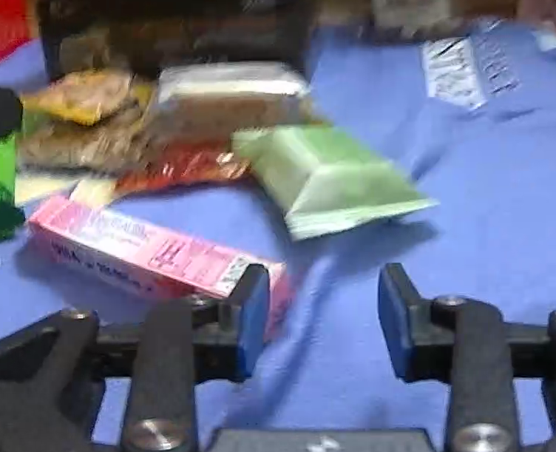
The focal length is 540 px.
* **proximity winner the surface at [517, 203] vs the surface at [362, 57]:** The surface at [517, 203]
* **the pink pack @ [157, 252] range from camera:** 8.0 inches
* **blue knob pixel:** No blue knob in view
